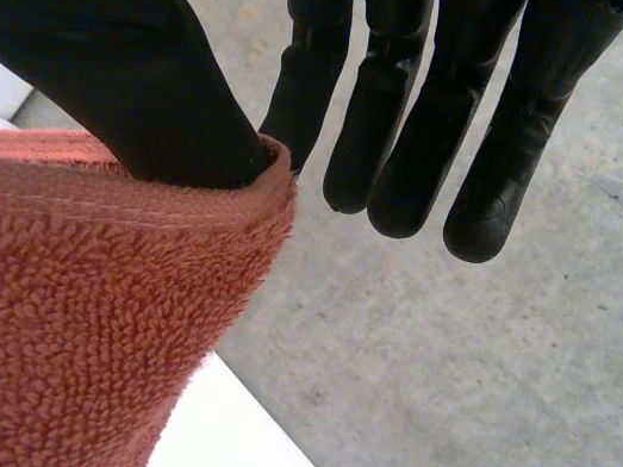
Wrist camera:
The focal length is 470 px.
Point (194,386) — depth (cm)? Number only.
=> 63.7
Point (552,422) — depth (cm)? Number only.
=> 59.4
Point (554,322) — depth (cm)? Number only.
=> 60.5
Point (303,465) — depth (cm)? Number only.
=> 66.5
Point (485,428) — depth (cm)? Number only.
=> 61.9
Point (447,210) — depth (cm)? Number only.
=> 66.3
